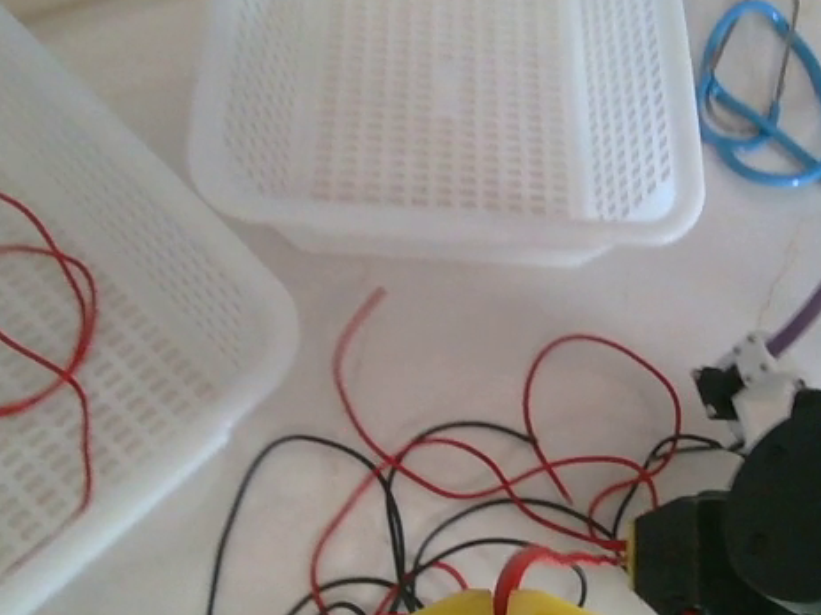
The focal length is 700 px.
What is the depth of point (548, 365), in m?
0.44
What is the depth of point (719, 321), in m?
0.47
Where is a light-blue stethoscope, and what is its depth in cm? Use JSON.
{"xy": [759, 130], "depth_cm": 51.9}
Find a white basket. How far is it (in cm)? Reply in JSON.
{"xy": [479, 103], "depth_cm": 48.9}
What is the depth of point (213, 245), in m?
0.32
